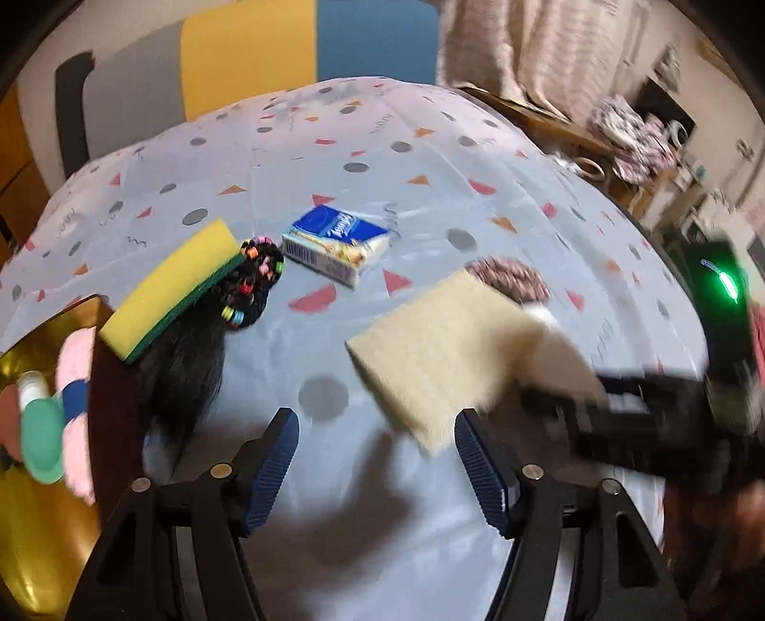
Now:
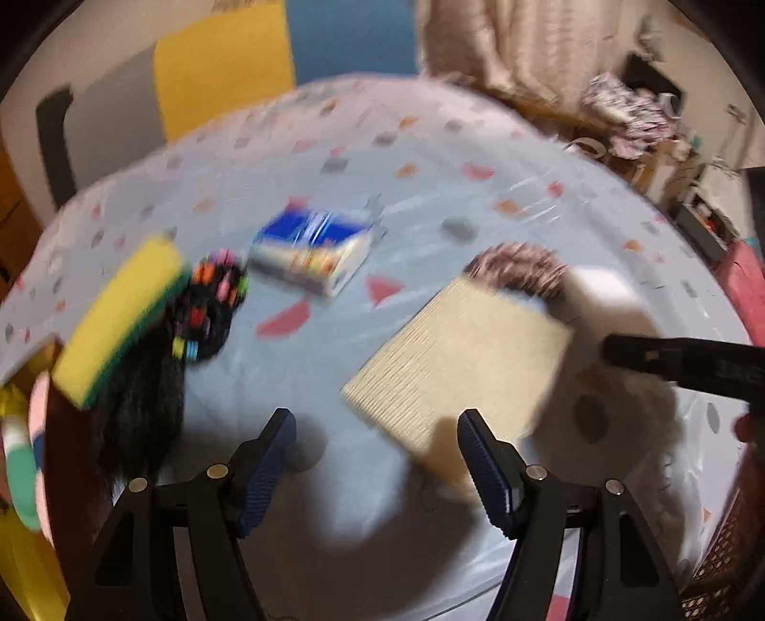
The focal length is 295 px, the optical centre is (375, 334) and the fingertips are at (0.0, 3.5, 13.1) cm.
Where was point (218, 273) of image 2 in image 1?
[260, 256]
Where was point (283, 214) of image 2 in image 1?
[315, 211]
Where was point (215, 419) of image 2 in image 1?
[253, 374]
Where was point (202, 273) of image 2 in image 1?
[247, 253]
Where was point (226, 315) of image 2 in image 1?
[265, 291]
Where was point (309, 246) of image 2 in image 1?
[338, 242]
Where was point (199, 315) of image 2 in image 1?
[248, 289]
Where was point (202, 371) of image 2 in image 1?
[241, 335]
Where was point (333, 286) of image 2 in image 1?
[357, 276]
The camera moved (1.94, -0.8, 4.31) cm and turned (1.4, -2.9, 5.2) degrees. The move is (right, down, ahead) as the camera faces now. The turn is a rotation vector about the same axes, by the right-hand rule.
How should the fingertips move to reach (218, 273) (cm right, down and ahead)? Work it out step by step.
Match in image 1: (260, 256)
Lens distortion: too large to triangulate
Depth ≈ 16.5 cm
Right of the camera ≈ -10.0 cm
Down from the camera ≈ -3.9 cm
Offset = (right, down, depth) - fingertips = (-10.0, -3.9, 16.5) - (0.0, 3.5, 13.1) = (-10.0, -7.4, 3.4) cm
Is that point where the fingertips would close? no
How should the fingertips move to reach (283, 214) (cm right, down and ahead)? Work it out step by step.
Match in image 1: (315, 211)
Lens distortion: small
With the camera's turn undone = (315, 211) rotated by (-1.4, 2.9, -5.2) degrees = (321, 226)
Shift in x = 321 - 283 = 38 px
Pixels from centre = 321 - 375 = -54 px
Depth = (focal length × move right - pixels from centre × move ahead) / shift = (295 × 1.94 - (-54) × 4.31) / 38 = (572.3 - (-232.74)) / 38 = 805.04 / 38 = 21.2 cm
Right of the camera ≈ -7.3 cm
Down from the camera ≈ -9.5 cm
Offset = (right, down, depth) - fingertips = (-7.3, -9.5, 21.2) - (0.0, 3.5, 13.1) = (-7.3, -13.0, 8.1) cm
Is that point where the fingertips would close? no
